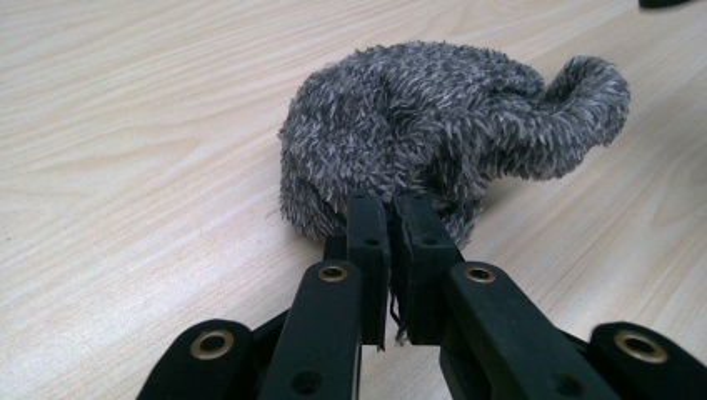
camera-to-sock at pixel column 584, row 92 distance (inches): 4.1
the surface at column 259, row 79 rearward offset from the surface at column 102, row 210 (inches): 2.4
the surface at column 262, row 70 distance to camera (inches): 8.8
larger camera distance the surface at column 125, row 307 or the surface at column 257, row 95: surface at column 257, row 95
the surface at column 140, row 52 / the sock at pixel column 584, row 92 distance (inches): 9.4
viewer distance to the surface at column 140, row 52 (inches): 8.7
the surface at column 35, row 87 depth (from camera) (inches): 7.7
